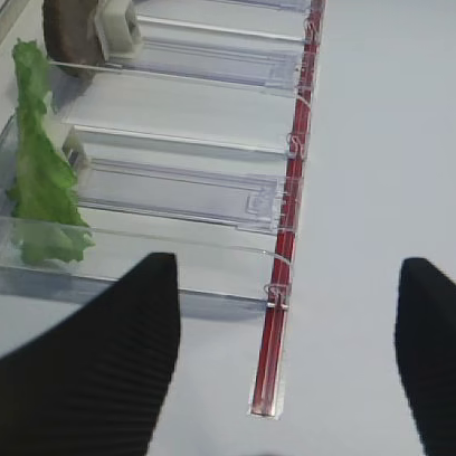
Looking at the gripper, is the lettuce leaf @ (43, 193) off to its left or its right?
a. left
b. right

a. left

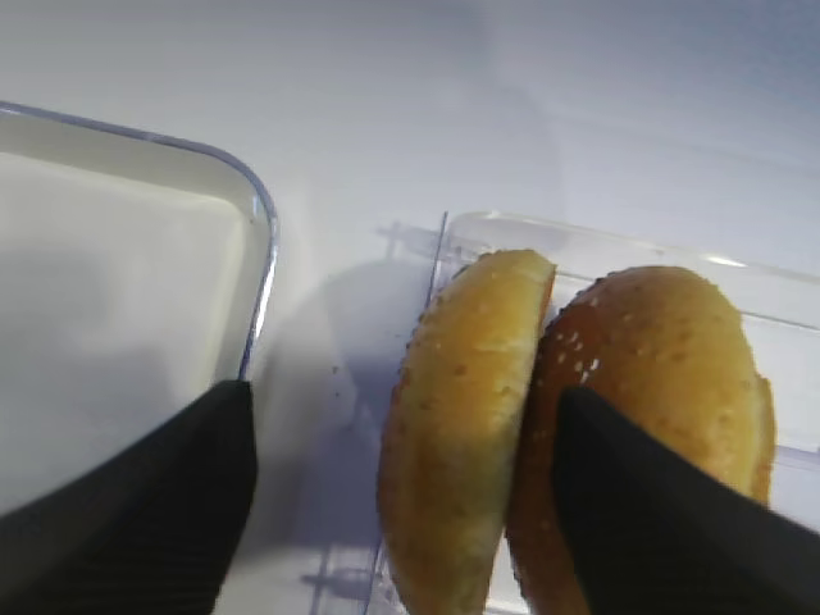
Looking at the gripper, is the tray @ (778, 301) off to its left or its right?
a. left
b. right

b. right

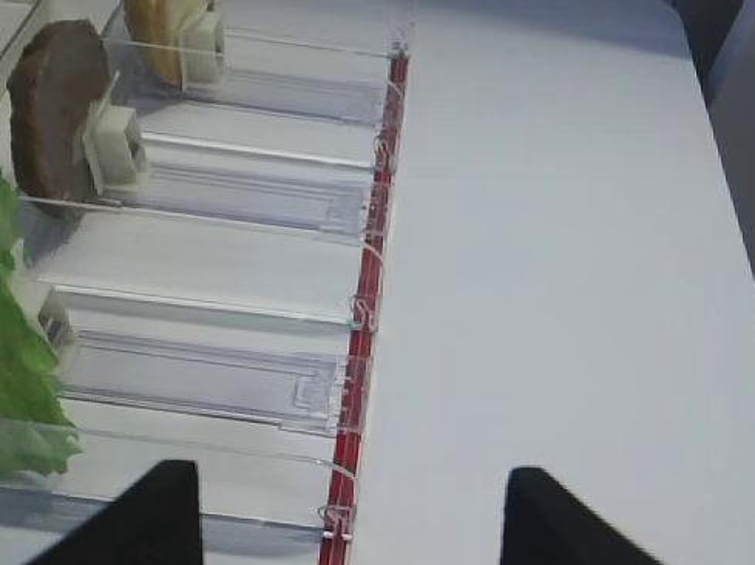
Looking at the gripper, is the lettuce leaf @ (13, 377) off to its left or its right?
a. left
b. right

a. left

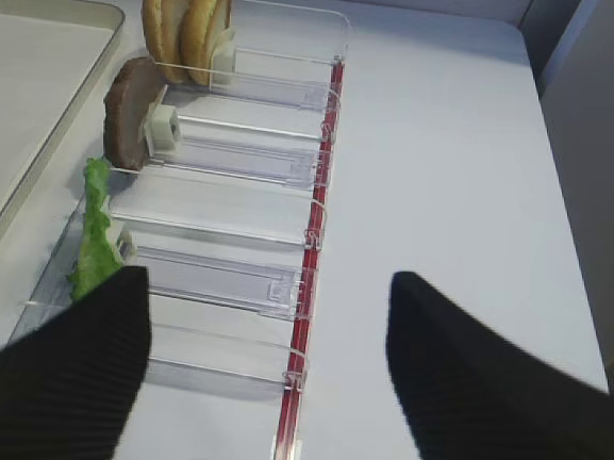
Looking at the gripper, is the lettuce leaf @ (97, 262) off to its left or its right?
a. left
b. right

a. left

